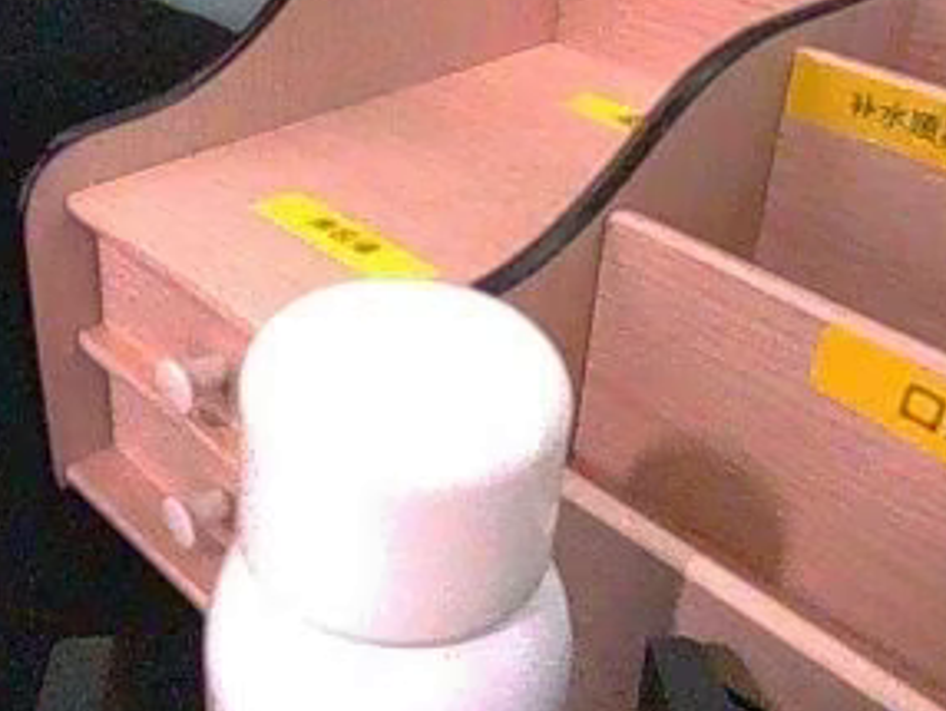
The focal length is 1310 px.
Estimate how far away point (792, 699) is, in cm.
18.1
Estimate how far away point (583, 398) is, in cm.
27.6
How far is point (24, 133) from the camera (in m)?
0.539
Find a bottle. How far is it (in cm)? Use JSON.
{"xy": [388, 620], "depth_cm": 13.3}
